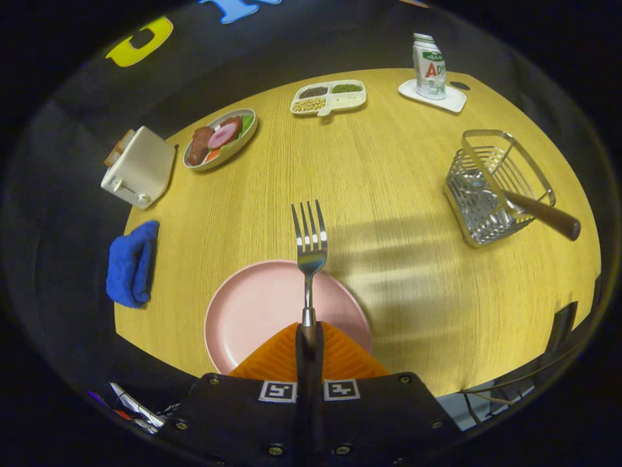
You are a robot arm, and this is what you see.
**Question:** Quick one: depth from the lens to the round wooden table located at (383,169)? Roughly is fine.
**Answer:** 26 cm

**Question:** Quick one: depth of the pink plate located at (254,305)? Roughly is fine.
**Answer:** 23 cm

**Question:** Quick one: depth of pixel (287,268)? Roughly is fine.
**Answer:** 23 cm

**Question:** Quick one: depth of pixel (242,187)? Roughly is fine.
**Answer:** 32 cm

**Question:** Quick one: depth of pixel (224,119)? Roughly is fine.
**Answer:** 42 cm

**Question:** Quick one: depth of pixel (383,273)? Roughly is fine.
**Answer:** 21 cm

